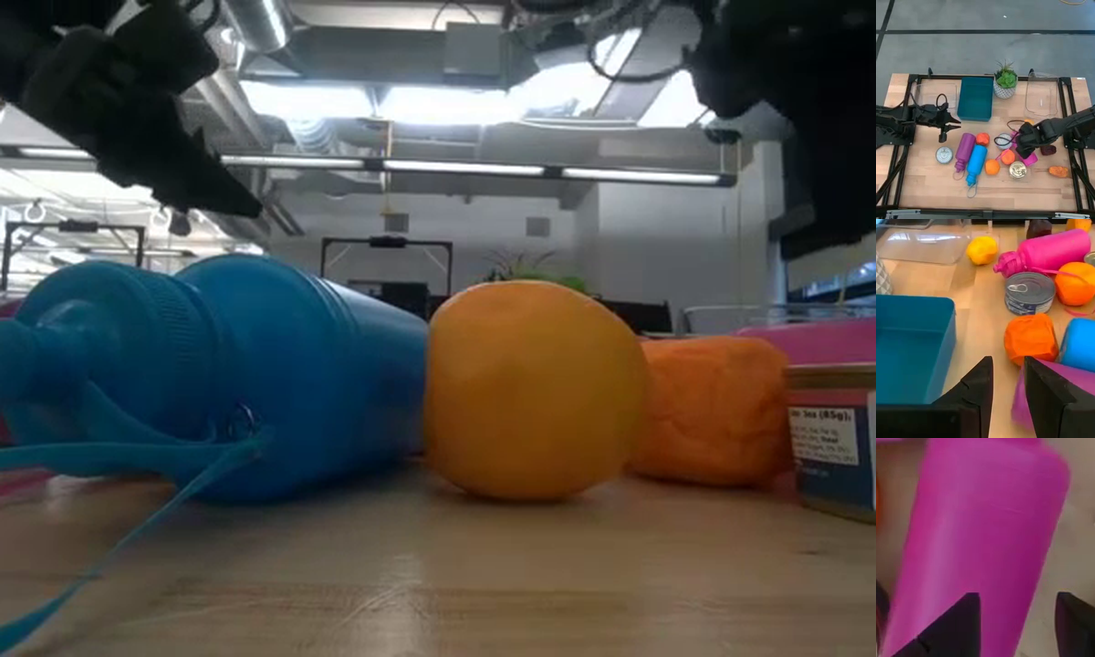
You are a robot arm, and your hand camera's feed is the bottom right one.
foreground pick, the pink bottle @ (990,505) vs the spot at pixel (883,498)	The pink bottle @ (990,505).
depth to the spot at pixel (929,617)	0.162 metres.
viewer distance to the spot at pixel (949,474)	0.153 metres.
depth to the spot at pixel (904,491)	0.217 metres.
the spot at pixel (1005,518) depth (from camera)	0.154 metres.
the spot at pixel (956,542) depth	0.156 metres.
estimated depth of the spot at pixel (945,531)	0.156 metres.
